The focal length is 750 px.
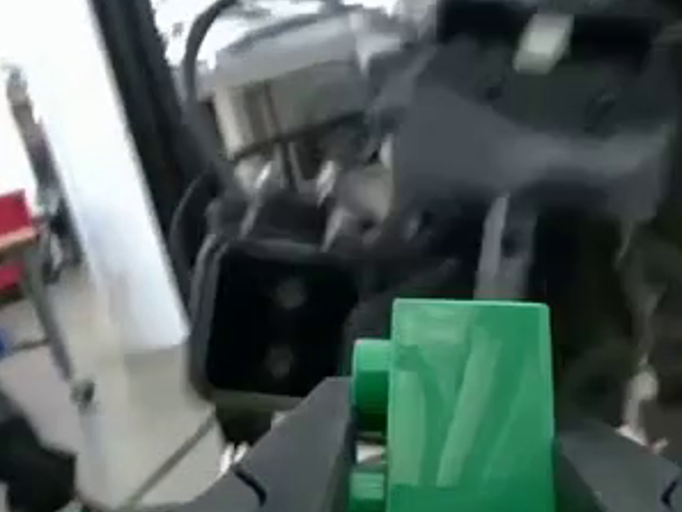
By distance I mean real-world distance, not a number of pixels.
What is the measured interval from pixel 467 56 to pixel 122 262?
3.88 meters

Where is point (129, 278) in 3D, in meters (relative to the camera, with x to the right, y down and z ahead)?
(-1.091, 0.122, 3.899)

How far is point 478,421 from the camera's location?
8.5 centimetres

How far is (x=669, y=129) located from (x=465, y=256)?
0.06 meters

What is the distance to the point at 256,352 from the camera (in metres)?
0.20

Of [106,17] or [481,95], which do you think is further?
[106,17]

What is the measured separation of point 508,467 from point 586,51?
0.445 ft

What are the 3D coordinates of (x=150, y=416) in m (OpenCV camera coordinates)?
(-0.858, 0.728, 3.372)

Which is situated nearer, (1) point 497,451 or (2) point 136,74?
(1) point 497,451

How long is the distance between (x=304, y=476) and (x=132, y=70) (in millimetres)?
508

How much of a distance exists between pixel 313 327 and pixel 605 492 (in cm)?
13.5

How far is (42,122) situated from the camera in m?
3.79

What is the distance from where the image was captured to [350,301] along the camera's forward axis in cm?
20.3

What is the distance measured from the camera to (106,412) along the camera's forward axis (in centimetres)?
358.4

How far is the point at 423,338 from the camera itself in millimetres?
90

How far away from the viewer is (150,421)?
3.34 m

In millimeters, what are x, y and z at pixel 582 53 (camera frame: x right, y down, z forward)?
(61, -51, 187)

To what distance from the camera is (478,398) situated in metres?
0.09

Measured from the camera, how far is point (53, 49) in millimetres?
3683

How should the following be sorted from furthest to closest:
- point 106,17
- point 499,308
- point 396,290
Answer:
point 106,17 → point 396,290 → point 499,308

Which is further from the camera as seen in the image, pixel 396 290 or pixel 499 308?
pixel 396 290

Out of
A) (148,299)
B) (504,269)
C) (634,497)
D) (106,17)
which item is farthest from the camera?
(148,299)

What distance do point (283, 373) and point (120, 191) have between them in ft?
12.35
